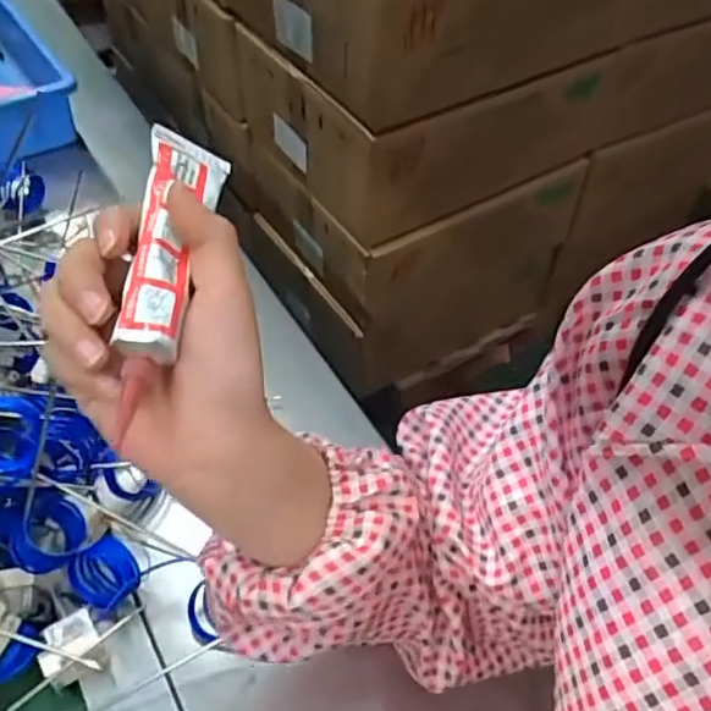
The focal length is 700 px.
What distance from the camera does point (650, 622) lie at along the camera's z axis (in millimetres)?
237

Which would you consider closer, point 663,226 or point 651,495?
point 651,495

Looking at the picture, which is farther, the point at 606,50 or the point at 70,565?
the point at 606,50

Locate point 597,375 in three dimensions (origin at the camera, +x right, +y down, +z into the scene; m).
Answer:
(0.098, 0.008, 0.281)

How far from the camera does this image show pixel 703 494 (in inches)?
8.88

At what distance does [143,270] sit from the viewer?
26.7 centimetres

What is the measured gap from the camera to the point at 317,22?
0.93 meters

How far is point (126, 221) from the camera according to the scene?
284 millimetres

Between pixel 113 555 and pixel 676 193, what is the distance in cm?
151.4

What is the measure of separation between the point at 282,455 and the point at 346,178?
0.79m

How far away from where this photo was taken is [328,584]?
297mm

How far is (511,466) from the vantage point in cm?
33.7

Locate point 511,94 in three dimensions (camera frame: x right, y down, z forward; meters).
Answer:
(0.225, -0.377, 1.009)

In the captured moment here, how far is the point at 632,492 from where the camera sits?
24.3cm

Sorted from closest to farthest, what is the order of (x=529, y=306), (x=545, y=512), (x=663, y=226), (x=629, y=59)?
(x=545, y=512)
(x=629, y=59)
(x=529, y=306)
(x=663, y=226)

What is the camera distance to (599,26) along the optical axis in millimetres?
1018

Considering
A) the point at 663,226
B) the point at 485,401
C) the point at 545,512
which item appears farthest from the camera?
the point at 663,226

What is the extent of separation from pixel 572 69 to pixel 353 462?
0.92 meters

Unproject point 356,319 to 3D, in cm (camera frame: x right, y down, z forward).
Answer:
(0.1, -6.0, 116.7)

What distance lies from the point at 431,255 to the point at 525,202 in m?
0.22

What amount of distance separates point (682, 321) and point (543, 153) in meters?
0.99

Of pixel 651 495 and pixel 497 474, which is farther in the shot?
pixel 497 474

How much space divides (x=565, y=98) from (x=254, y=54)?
50.7cm
